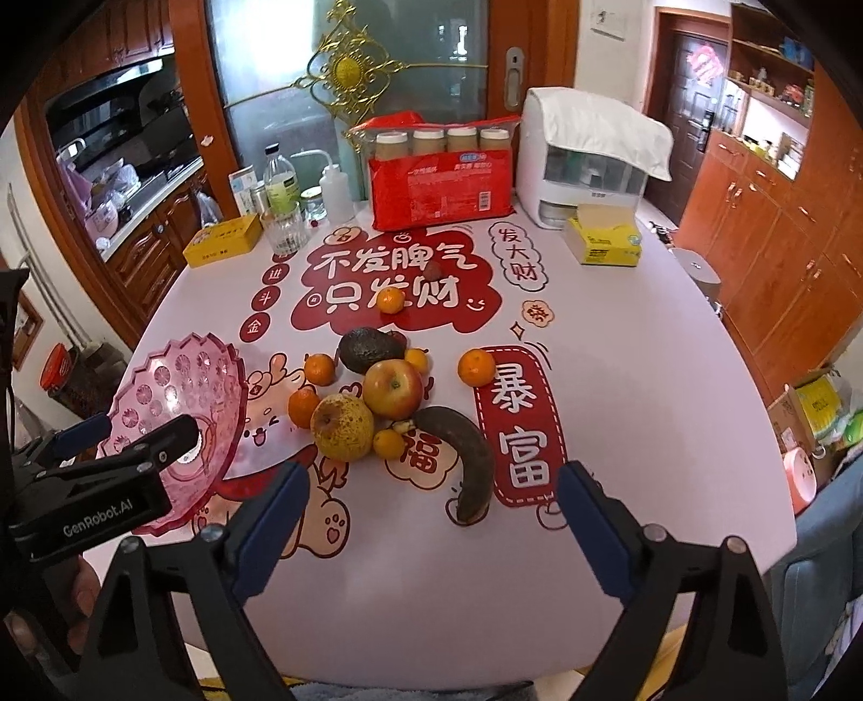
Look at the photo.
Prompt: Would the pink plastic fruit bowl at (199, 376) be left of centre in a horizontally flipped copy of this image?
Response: No

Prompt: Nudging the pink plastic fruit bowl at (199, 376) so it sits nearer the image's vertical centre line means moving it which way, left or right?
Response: Right

